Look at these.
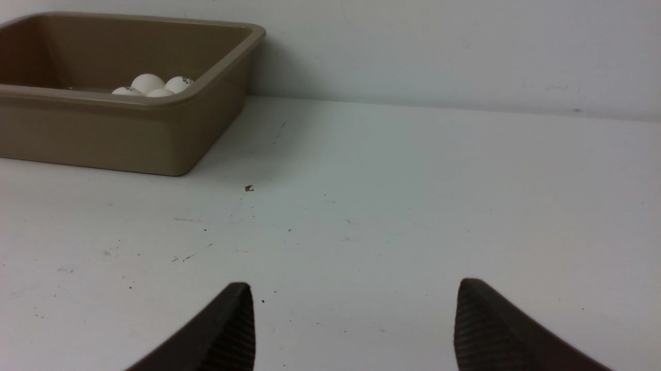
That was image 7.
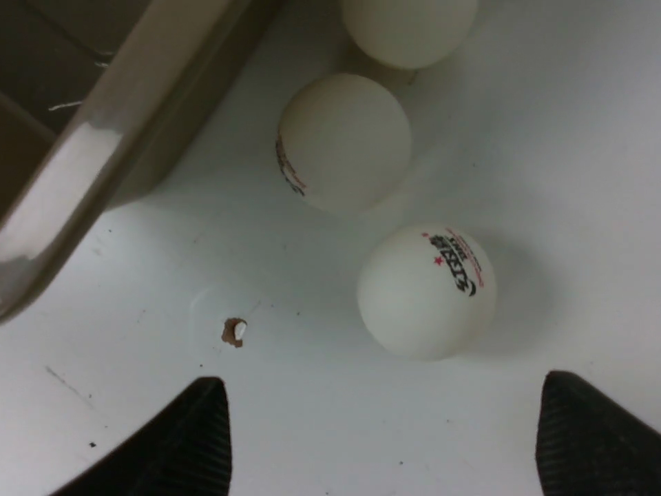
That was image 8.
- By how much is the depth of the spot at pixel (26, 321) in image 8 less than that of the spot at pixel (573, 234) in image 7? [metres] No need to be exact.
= 0.16
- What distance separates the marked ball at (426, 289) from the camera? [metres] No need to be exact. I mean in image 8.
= 0.16
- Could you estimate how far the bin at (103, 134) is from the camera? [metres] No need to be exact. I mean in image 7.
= 0.41
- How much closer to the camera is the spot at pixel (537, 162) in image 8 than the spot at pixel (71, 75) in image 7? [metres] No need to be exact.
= 0.40
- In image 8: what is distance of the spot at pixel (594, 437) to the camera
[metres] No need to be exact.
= 0.09
